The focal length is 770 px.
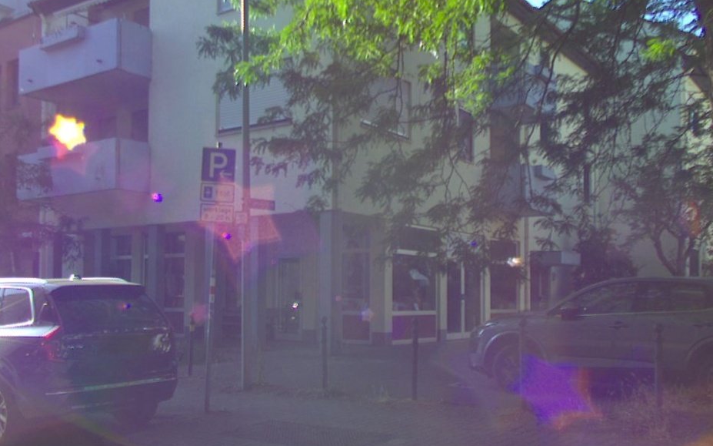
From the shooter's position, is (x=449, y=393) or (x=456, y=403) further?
(x=449, y=393)

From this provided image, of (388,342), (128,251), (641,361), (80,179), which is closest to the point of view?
(641,361)

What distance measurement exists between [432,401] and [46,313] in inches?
200

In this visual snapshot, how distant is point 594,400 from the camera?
10406 mm

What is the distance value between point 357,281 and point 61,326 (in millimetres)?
10801

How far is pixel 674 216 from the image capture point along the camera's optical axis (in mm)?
25149

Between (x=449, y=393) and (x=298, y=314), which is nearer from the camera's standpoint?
(x=449, y=393)

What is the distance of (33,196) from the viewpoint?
63.3 ft

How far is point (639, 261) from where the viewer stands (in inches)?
1155

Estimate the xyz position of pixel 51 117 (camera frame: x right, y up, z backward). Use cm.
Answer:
(-849, 284, -2087)

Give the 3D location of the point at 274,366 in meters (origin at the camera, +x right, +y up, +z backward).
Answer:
(-1.56, -2.64, -14.34)

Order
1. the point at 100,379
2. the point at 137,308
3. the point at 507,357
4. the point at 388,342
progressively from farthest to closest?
1. the point at 388,342
2. the point at 507,357
3. the point at 137,308
4. the point at 100,379

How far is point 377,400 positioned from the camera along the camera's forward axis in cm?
1020

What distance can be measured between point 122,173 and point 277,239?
4.01 meters

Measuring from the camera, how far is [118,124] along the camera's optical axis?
838 inches

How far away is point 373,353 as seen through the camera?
16.4m

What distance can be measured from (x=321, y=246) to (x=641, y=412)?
426 inches

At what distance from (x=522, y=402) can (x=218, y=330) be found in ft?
28.7

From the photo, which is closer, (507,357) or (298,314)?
(507,357)

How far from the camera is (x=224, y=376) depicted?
1298 cm

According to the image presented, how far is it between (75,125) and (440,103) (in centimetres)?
1339

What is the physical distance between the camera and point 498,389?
1164 centimetres

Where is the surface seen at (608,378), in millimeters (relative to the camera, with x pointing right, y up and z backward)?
(3254, -1971, -10164)
